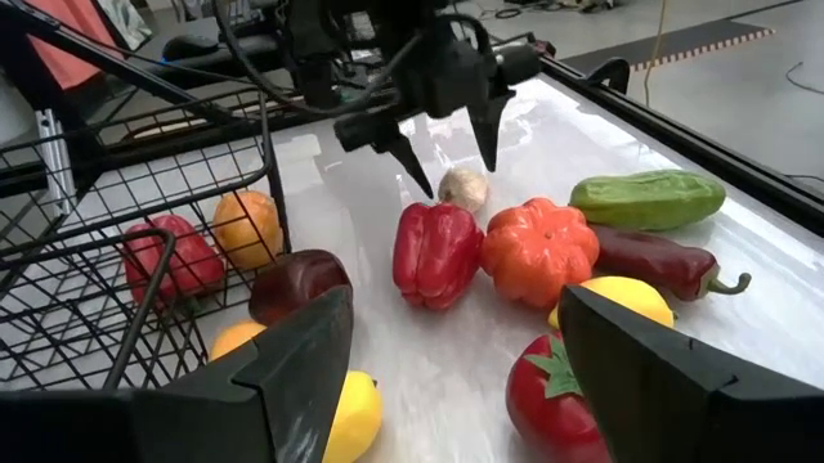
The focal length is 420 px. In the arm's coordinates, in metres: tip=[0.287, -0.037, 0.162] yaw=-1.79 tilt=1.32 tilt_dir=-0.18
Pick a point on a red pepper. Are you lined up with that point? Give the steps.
Red pepper: at (435, 259)
Going straight down, the gripper lands: below the image
Gap right in the image ≈ -0.015 m
Gap up in the image ≈ 0.162 m
Image right, in the arm's axes = (cos(yaw), sin(yaw)) = (cos(-1.79), sin(-1.79)) = (-0.217, -0.976)
Image up, in the arm's axes = (-sin(yaw), cos(yaw)) = (0.976, -0.217)
Move = gap right · image right + gap up · image up = -0.015 · (-0.217, -0.976) + 0.162 · (0.976, -0.217) = (0.161, -0.021) m
Target = tip + move = (0.287, -0.037) + (0.161, -0.021) = (0.448, -0.058) m
Length of the move = √(0.161² + (-0.021)²) = 0.162 m
Lined up (within 0.02 m)? 0.162 ≥ 0.02, so no
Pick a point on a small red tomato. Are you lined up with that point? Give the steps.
Small red tomato: at (550, 416)
Going straight down, the gripper lands: below the image
Gap right in the image ≈ 0.036 m
Gap up in the image ≈ 0.034 m
Image right, in the arm's axes = (cos(yaw), sin(yaw)) = (cos(-1.79), sin(-1.79)) = (-0.217, -0.976)
Image up, in the arm's axes = (-sin(yaw), cos(yaw)) = (0.976, -0.217)
Move = gap right · image right + gap up · image up = 0.036 · (-0.217, -0.976) + 0.034 · (0.976, -0.217) = (0.025, -0.043) m
Target = tip + move = (0.287, -0.037) + (0.025, -0.043) = (0.312, -0.080) m
Length of the move = √(0.025² + (-0.043)²) = 0.050 m
Lined up (within 0.02 m)? 0.050 ≥ 0.02, so no
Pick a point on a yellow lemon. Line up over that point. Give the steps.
Yellow lemon: at (625, 290)
Going straight down, the gripper lands: below the image
Gap right in the image ≈ 0.103 m
Gap up in the image ≈ 0.116 m
Image right, in the arm's axes = (cos(yaw), sin(yaw)) = (cos(-1.79), sin(-1.79)) = (-0.217, -0.976)
Image up, in the arm's axes = (-sin(yaw), cos(yaw)) = (0.976, -0.217)
Move = gap right · image right + gap up · image up = 0.103 · (-0.217, -0.976) + 0.116 · (0.976, -0.217) = (0.091, -0.126) m
Target = tip + move = (0.287, -0.037) + (0.091, -0.126) = (0.378, -0.163) m
Length of the move = √(0.091² + (-0.126)²) = 0.155 m
Lined up before moving (within 0.02 m)? 0.155 ≥ 0.02, so no
